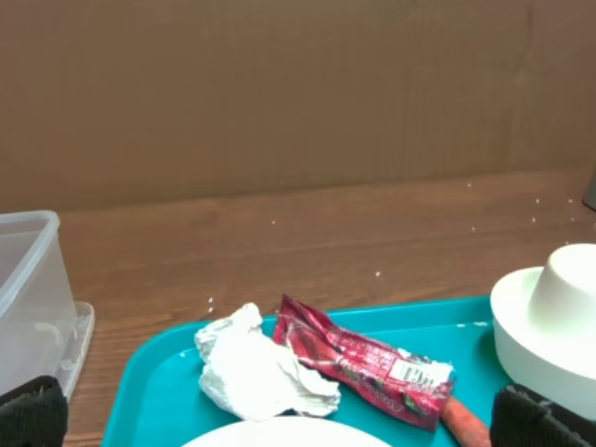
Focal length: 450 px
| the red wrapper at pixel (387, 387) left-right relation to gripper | Right |
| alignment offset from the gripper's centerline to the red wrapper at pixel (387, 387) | 7 cm right, 13 cm down |
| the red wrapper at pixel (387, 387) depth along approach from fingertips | 14 cm |
